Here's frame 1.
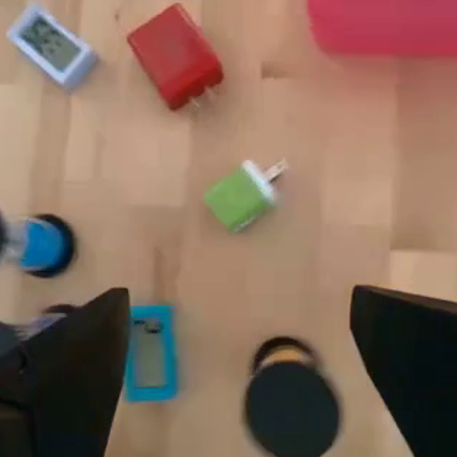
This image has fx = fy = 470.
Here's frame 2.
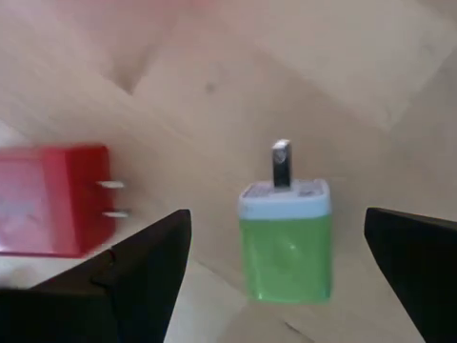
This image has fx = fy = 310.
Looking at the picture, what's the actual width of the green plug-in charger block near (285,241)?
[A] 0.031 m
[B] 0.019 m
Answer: [A]
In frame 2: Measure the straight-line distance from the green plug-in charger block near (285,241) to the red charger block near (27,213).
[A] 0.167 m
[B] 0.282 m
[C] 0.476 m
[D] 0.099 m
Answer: [D]
